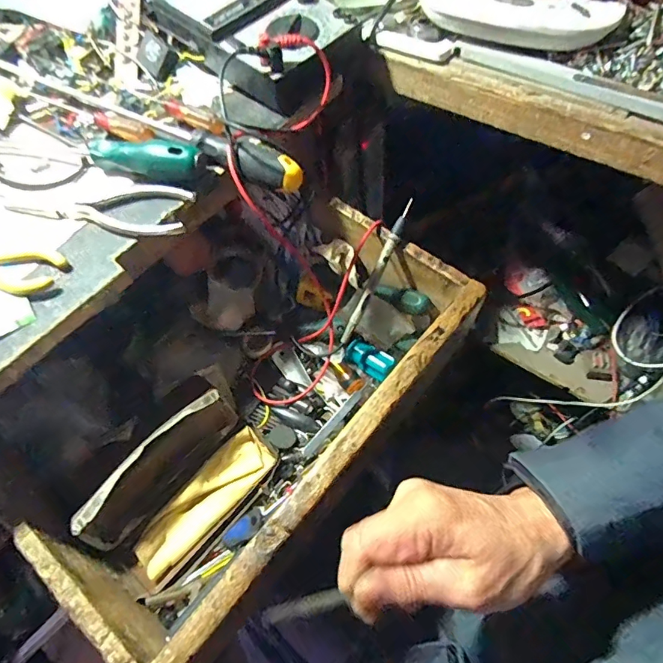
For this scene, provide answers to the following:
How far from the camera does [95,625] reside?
30.5 cm

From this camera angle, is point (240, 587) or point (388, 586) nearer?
point (388, 586)

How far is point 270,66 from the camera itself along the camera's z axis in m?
0.377

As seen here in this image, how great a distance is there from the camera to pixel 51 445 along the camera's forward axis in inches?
15.49

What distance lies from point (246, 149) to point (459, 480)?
2.493 ft

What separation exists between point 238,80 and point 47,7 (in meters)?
0.239

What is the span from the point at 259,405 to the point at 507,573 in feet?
0.915

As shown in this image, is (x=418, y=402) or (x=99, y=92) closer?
(x=99, y=92)

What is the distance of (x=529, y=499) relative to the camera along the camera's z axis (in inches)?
11.37

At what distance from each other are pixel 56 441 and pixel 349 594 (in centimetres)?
28.9

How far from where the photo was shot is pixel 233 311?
1.596ft

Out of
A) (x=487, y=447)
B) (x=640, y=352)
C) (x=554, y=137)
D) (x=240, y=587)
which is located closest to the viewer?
(x=240, y=587)

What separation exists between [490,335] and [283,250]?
0.397 m

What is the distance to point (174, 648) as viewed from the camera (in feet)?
0.964

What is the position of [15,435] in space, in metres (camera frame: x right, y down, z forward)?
(-0.262, 0.087, 0.380)

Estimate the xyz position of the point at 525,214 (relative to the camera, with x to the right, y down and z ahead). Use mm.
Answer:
(300, -182, 731)

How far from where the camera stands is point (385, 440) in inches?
35.99

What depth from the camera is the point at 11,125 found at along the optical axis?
0.407 metres

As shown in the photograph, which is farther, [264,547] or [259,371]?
[259,371]

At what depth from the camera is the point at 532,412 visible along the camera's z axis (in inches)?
33.61

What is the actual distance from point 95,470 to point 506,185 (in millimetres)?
669

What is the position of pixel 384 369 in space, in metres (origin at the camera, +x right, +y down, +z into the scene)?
(0.051, 0.038, 0.462)

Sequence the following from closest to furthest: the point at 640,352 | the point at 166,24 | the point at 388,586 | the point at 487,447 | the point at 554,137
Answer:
1. the point at 388,586
2. the point at 554,137
3. the point at 166,24
4. the point at 640,352
5. the point at 487,447
